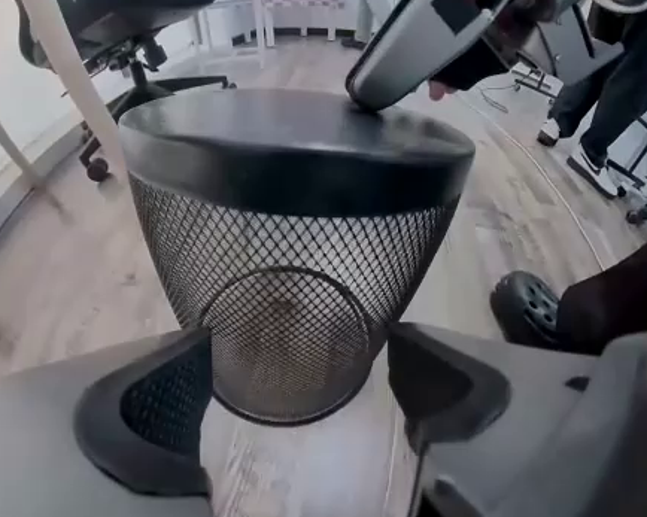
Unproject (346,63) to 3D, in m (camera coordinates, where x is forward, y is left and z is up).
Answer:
(1.122, -0.178, 1.243)

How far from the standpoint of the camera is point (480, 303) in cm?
36.6

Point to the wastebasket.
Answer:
(288, 231)

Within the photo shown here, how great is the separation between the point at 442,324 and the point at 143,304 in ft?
1.600

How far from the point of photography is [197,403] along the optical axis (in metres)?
0.069

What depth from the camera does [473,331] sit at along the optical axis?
341 mm

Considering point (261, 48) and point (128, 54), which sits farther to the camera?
point (261, 48)

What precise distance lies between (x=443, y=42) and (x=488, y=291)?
42.8 centimetres

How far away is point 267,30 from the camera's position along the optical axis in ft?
4.227

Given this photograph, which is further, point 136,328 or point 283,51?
point 283,51

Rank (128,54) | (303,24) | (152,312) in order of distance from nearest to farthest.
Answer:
(152,312), (128,54), (303,24)

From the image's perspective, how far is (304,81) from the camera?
0.887m

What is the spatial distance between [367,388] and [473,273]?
282mm

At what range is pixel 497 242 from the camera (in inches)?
17.21

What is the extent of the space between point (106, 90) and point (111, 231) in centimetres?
123.1

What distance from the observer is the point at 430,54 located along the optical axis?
0.240 feet

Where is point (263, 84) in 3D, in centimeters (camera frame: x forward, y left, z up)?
(85.2, 28.0, 82.9)

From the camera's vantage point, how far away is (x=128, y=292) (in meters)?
0.322
